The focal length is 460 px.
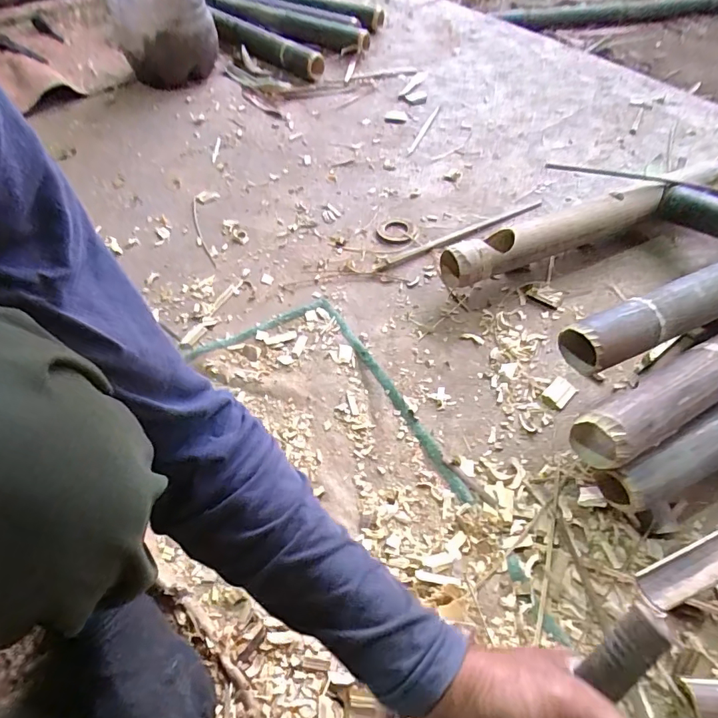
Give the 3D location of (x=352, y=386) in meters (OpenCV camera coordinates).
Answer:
(-0.010, 0.038, 0.638)

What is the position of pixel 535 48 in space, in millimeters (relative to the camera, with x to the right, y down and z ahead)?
(444, -778, 1163)

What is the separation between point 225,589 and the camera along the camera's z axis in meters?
0.495

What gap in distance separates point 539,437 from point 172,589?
18.00 inches

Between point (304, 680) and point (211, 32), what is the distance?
51.85 inches

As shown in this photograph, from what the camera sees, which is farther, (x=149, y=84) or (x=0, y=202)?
(x=149, y=84)

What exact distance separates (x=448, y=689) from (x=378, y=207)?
0.776m

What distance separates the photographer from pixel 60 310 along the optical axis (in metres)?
0.196

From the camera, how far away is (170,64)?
1081 mm

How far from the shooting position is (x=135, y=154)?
99.1cm

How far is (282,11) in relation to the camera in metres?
1.275

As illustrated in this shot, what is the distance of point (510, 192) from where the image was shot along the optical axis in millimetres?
877

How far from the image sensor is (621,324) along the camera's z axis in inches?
19.89

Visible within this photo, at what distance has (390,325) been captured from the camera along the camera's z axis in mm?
703

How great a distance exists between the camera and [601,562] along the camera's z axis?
49.7 cm

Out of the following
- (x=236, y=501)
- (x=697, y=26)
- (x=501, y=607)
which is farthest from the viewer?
(x=697, y=26)

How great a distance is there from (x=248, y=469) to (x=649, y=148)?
1058 millimetres

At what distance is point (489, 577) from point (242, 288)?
21.66 inches

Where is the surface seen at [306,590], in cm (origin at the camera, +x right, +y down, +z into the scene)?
(-3.3, 14.6, 29.2)

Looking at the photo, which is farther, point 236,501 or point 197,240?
point 197,240

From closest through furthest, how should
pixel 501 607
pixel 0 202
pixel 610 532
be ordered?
pixel 0 202
pixel 501 607
pixel 610 532

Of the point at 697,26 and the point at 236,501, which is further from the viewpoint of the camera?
the point at 697,26

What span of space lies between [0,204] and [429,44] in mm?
1460
